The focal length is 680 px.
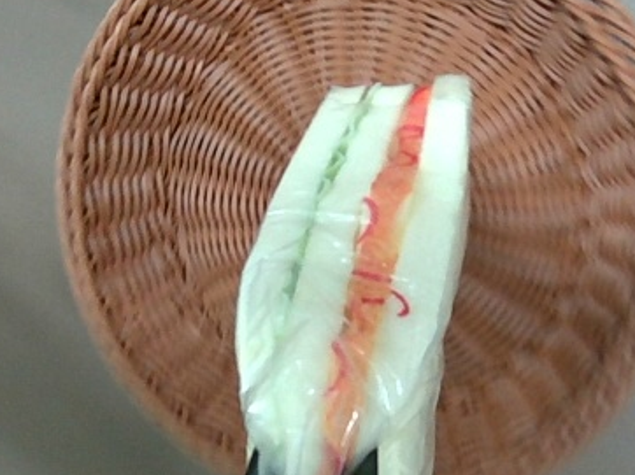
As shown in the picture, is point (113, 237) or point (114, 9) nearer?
point (114, 9)

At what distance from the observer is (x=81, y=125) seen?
336 mm

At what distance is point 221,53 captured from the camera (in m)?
0.354

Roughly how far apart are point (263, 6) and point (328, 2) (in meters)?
0.033

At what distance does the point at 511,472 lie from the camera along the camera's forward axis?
304 mm

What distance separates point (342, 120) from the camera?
8.39 inches

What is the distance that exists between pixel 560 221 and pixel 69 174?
0.790 ft

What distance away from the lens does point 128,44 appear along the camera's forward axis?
32.8 cm

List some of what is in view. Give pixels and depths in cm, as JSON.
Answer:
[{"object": "sandwich", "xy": [360, 283], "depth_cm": 17.0}, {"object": "basket", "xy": [562, 162], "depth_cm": 31.5}]

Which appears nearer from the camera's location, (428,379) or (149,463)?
(428,379)

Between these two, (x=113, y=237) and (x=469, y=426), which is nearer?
(x=469, y=426)

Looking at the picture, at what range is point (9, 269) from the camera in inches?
16.93

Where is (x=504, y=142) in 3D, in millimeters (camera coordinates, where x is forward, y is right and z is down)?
(318, 89, -45)

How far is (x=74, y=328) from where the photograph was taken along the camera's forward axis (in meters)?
0.425

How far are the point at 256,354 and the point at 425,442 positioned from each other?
0.143ft

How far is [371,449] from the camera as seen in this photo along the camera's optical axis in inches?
5.70

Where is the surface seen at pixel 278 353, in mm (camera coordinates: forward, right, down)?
(159, -9, 27)

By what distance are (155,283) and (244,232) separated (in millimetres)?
56
